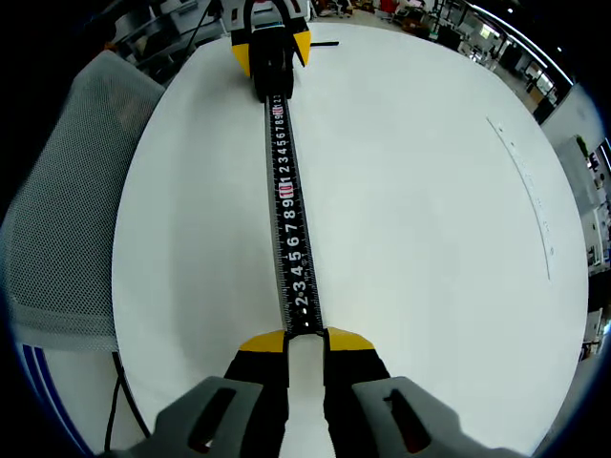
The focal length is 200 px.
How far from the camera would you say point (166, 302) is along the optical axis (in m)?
0.135

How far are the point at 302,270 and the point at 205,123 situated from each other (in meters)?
0.203

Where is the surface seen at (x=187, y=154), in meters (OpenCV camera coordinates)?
(-0.129, -0.088, 0.177)

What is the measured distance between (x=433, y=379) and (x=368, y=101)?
0.964 feet

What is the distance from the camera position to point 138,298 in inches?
5.29

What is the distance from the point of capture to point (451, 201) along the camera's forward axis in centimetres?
15.7

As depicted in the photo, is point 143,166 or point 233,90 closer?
point 143,166

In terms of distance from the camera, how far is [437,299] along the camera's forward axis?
13.4cm

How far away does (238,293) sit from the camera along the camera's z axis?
13.8cm

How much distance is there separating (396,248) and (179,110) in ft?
1.061

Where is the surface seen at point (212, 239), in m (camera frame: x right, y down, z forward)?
(-0.077, 0.003, 0.150)

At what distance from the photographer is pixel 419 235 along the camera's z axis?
5.84 inches

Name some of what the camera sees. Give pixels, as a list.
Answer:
- grey mesh chair (72,191)
- case (272,57)

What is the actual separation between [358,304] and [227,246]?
107 millimetres

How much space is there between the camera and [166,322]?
0.130m

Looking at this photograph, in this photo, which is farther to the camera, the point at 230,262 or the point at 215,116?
the point at 215,116

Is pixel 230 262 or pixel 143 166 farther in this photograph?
pixel 143 166

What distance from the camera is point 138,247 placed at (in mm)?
148
